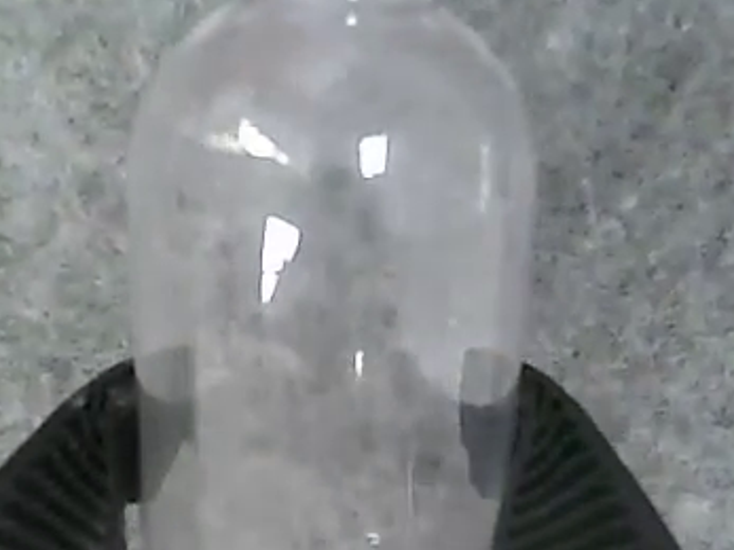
Ranking the surface at (231, 151) and the surface at (121, 157) by distance from the camera, which comes out farther?
Answer:
the surface at (121, 157)
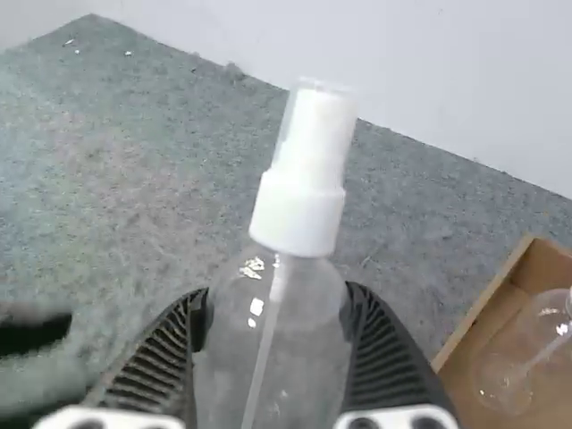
Ranking the surface at (178, 68) and the surface at (551, 51) by distance from the camera, which comes out farther?
Answer:
the surface at (178, 68)
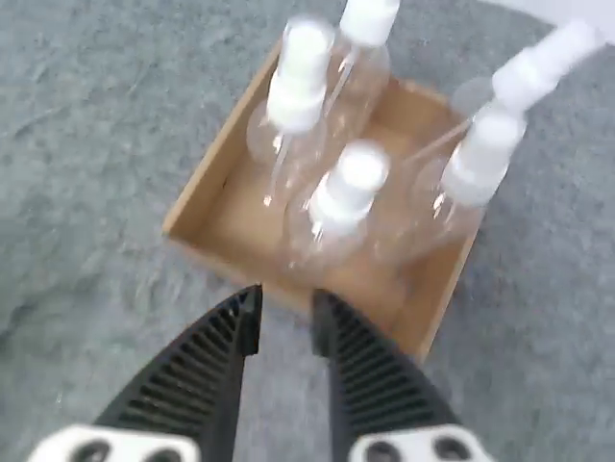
Ranking the surface at (350, 333) and the surface at (16, 394) by distance from the camera, which comes out farther?
Answer:
the surface at (16, 394)
